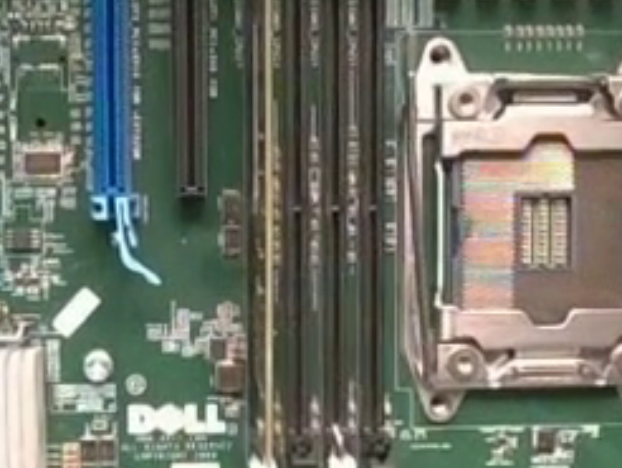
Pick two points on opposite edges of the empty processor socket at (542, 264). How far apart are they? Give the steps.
Physical size ≈ 8.5 cm
Endpoints: (540, 75), (544, 389)
Size in pixels = √((544 - 540)² + (389 - 75)²) = 314 px
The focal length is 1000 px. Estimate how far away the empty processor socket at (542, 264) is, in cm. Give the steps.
Distance = focal length × physical size / size in pixels = 1000 × 8.5 / 314 = 27.1 cm
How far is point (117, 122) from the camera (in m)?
0.261
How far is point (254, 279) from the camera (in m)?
0.266
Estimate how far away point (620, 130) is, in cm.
26.8
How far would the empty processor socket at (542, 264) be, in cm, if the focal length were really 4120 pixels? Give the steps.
Distance = focal length × physical size / size in pixels = 4120 × 8.5 / 314 = 111.5 cm
